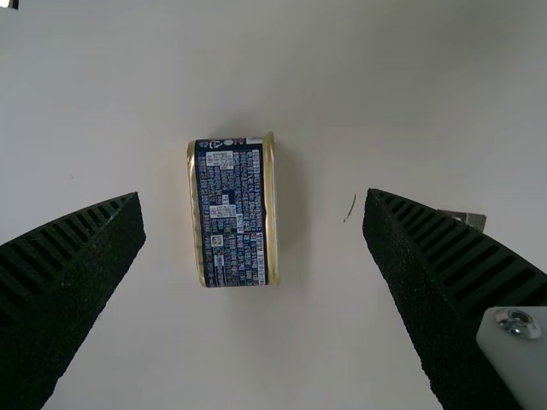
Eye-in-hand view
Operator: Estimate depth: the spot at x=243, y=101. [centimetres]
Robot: 23.6 centimetres.
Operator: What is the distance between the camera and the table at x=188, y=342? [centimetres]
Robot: 26.5 centimetres.
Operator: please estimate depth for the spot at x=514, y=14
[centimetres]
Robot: 25.2 centimetres.
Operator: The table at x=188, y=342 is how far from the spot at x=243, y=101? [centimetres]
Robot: 19.0 centimetres.
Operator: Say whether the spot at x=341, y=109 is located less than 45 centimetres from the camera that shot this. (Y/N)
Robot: Y.
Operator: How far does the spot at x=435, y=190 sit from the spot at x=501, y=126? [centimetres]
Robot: 7.4 centimetres.
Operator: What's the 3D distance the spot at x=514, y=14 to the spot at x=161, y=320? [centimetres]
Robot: 35.7 centimetres.
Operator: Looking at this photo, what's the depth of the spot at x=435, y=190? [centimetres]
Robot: 27.0 centimetres.
